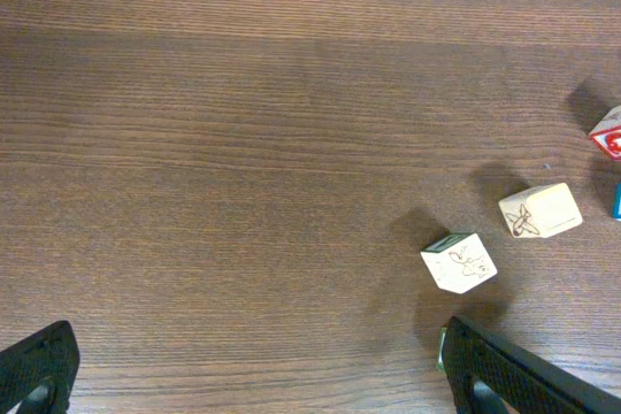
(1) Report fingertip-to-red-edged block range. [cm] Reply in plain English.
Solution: Distance is 32.8cm.
